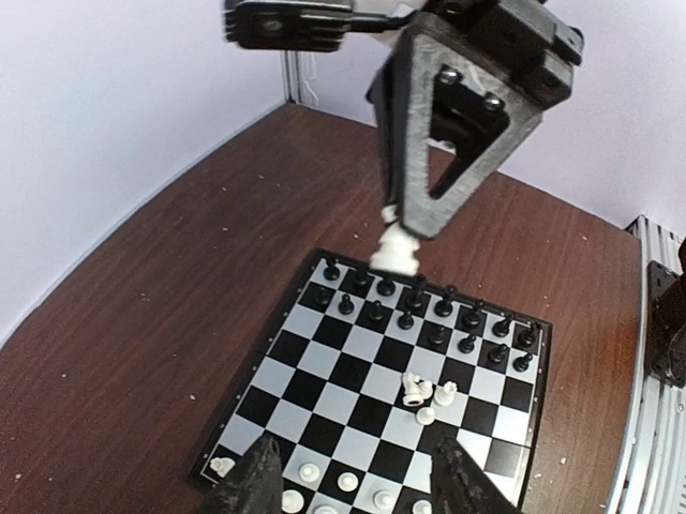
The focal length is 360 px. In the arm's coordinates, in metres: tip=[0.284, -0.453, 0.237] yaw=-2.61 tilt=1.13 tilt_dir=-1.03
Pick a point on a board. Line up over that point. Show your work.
Board: pixel (319, 384)
Spot straight below the gripper: (356, 498)
Error right in the picture ~ -0.033 m
Error up in the picture ~ 0.101 m
Picture right, in the arm's axes = (cos(yaw), sin(yaw)) = (cos(-2.61), sin(-2.61)) = (-0.862, -0.507)
Picture up, in the arm's axes = (-sin(yaw), cos(yaw)) = (0.507, -0.862)
Move = error right * picture right + error up * picture up = -0.033 * (-0.862, -0.507) + 0.101 * (0.507, -0.862) = (0.080, -0.070) m
Goal = tip + move = (0.284, -0.453) + (0.080, -0.070) = (0.364, -0.523) m
Length of the move = sqrt(0.080**2 + (-0.070)**2) = 0.106 m
Already lined up (within 0.02 m)? 0.106 >= 0.02, so no
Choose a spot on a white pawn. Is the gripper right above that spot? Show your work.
White pawn: pixel (444, 396)
Spot straight below the gripper: (356, 498)
Error right in the picture ~ 0.076 m
Error up in the picture ~ 0.086 m
Picture right, in the arm's axes = (cos(yaw), sin(yaw)) = (cos(-2.61), sin(-2.61)) = (-0.862, -0.507)
Picture up, in the arm's axes = (-sin(yaw), cos(yaw)) = (0.507, -0.862)
Move = error right * picture right + error up * picture up = 0.076 * (-0.862, -0.507) + 0.086 * (0.507, -0.862) = (-0.022, -0.113) m
Goal = tip + move = (0.284, -0.453) + (-0.022, -0.113) = (0.262, -0.566) m
Length of the move = sqrt((-0.022)**2 + (-0.113)**2) = 0.115 m
Lined up (within 0.02 m)? 0.115 >= 0.02, so no
